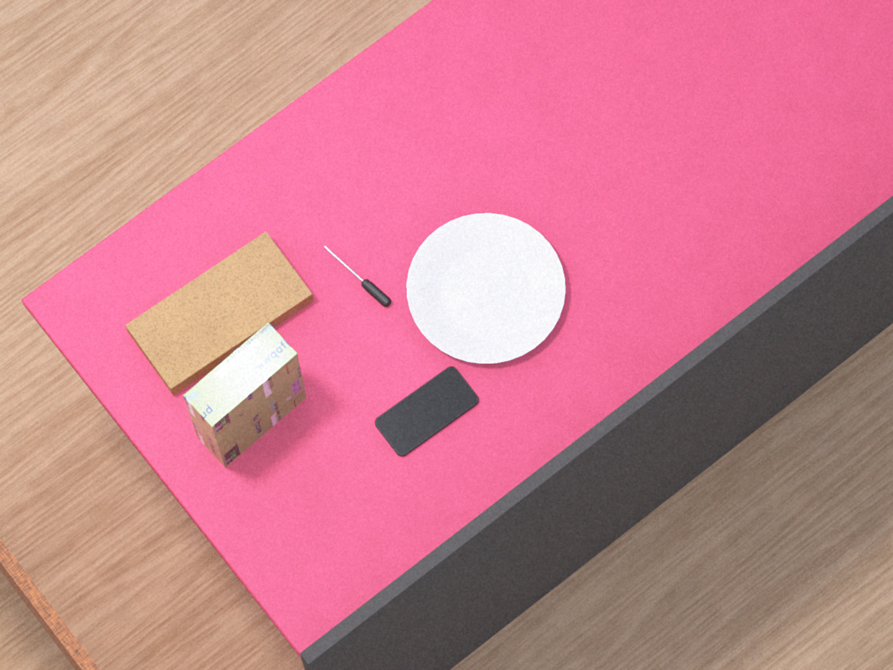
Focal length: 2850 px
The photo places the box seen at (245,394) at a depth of 13.3 feet.
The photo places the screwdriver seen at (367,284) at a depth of 14.2 feet.
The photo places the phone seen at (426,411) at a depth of 14.0 feet.
